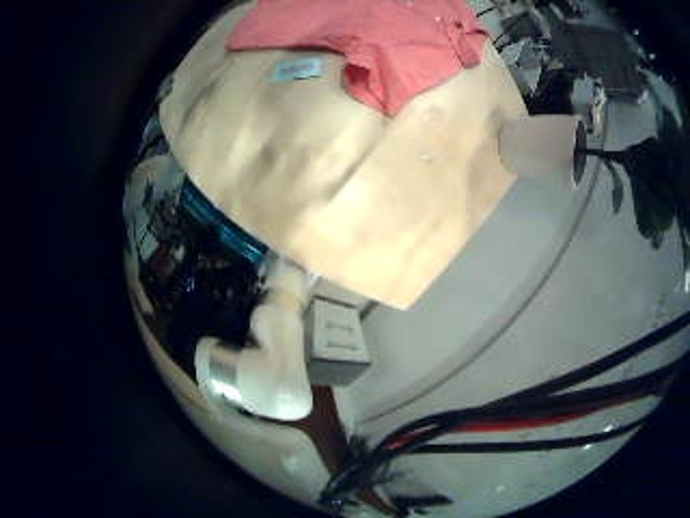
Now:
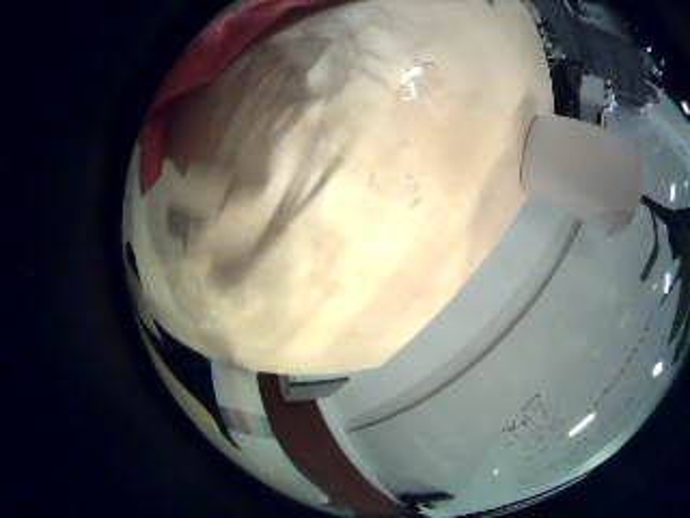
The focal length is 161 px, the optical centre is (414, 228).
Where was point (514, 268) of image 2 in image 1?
[525, 253]
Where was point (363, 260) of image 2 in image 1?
[407, 186]
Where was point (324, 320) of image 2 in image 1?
[381, 223]
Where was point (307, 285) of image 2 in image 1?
[380, 193]
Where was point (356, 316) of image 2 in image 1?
[399, 227]
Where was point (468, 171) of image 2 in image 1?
[458, 151]
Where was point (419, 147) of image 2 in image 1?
[432, 138]
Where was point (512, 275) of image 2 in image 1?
[524, 259]
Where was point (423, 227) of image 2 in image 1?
[436, 176]
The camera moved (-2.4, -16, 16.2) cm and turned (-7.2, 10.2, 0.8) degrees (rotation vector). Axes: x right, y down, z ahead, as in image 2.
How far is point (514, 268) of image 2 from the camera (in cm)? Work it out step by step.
In image 1: (525, 253)
Lens distortion: too large to triangulate
Depth ≈ 65.2 cm
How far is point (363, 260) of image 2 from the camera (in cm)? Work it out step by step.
In image 1: (407, 186)
Lens distortion: small
Without the rotation = (407, 186) rotated by (7.2, -10.2, -0.8) degrees = (376, 162)
Disparity in y = 162 - 260 = -98 px
Pixels from centre = 162 - 228 = -66 px
Depth = (focal length · move down - pixels from centre · move ahead) / disparity = (161 · (-16) - (-66) · 16.2) / (-98) = (-2576 - (-1069.2)) / (-98) = -1506.8 / (-98) = 15.4 cm
